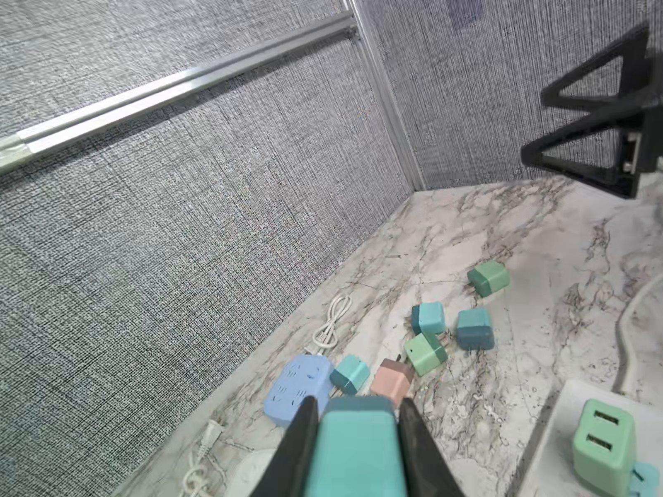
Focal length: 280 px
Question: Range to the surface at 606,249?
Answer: about 351mm

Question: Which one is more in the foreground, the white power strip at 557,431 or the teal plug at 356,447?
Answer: the teal plug

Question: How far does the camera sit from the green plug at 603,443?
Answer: about 162mm

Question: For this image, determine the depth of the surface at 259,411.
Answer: about 459mm

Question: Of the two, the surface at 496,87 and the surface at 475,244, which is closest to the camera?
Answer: the surface at 475,244

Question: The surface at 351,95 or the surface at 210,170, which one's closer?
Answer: the surface at 210,170

